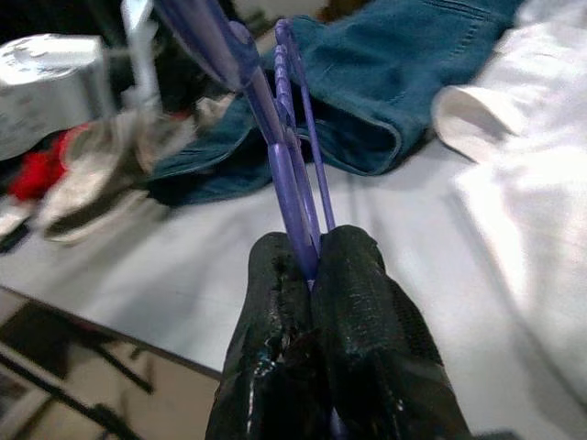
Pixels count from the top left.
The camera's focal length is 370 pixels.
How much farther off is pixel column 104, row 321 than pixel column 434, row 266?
58mm more distance.
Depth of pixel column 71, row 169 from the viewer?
It's about 464mm away.
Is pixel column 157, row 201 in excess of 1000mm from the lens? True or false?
False.
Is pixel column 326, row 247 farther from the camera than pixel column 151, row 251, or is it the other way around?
I'd go with pixel column 151, row 251.
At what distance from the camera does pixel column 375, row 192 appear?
289mm or so.
